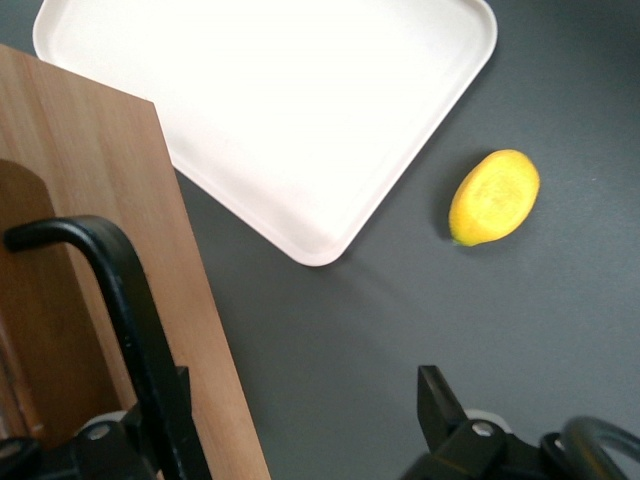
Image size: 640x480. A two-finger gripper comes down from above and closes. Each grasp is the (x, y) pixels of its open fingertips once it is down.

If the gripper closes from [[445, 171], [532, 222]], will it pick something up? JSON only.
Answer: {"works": true}

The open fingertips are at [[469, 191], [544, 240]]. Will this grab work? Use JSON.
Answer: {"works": false, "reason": "finger_hits_object"}

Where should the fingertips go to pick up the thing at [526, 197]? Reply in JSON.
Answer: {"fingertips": [[447, 178], [527, 220]]}

